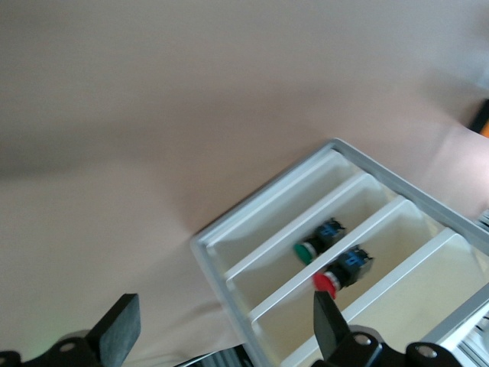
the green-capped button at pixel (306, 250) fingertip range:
0.283 m.
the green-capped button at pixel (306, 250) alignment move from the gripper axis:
Right 0.095 m; down 0.053 m.
